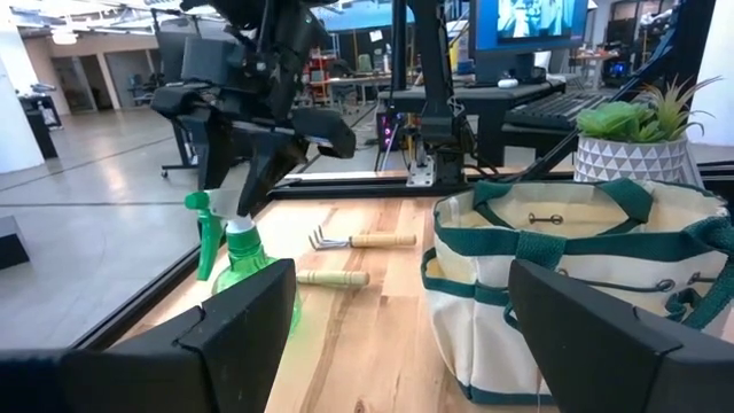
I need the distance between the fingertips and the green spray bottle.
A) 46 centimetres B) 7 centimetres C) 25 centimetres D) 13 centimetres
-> C)
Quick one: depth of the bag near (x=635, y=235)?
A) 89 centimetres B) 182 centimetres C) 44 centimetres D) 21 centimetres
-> D)
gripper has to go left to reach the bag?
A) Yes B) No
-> B)
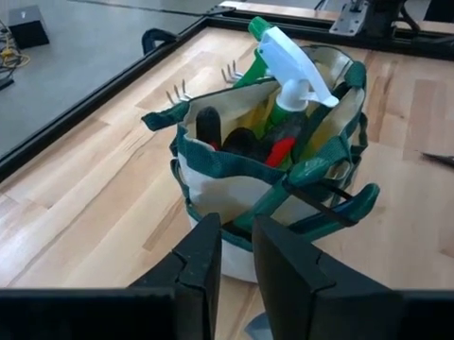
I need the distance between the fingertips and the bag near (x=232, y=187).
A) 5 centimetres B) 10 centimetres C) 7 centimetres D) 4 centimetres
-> C)
